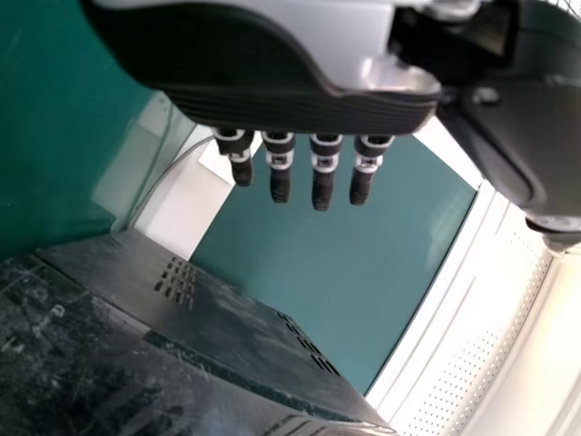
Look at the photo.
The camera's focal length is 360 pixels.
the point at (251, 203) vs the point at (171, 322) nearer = The point at (171, 322).
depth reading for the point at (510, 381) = 63 centimeters.
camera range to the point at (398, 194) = 59 centimeters.
